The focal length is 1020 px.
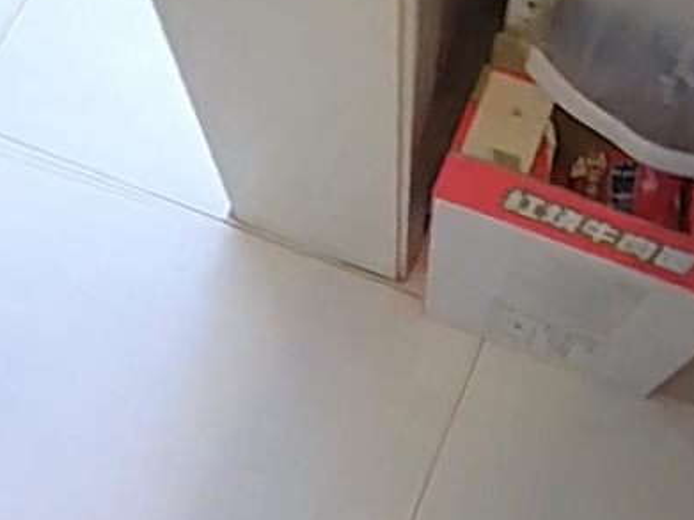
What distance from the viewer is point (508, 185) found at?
92.9 cm

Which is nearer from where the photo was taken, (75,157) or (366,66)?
(366,66)

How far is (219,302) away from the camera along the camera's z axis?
1.439 m

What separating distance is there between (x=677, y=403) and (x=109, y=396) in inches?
30.11

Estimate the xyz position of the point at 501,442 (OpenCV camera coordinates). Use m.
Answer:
(0.199, 0.236, 1.304)

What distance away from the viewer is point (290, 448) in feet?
4.545

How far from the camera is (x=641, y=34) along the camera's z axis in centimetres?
74.7

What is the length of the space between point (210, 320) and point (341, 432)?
24.8cm

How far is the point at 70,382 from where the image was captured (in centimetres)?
144.1

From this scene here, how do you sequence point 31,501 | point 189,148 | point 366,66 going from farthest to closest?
point 189,148 → point 31,501 → point 366,66

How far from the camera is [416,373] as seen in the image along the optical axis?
1.326 m

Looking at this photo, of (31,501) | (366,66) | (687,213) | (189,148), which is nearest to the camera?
(687,213)

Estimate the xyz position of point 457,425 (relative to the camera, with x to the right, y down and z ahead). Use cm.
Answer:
(14.1, 21.1, 129.5)

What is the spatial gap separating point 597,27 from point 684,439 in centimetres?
67.1

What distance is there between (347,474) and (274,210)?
14.19 inches

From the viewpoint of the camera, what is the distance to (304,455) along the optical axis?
4.515ft

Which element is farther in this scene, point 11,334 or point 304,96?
point 11,334

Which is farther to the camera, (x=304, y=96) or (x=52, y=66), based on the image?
(x=52, y=66)

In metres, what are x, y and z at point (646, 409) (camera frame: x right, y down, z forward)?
(0.387, 0.192, 1.289)

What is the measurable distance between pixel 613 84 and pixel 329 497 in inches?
29.40

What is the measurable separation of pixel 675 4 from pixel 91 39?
1.010m

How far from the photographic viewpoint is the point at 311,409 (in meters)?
1.385

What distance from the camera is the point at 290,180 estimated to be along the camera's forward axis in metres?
1.282
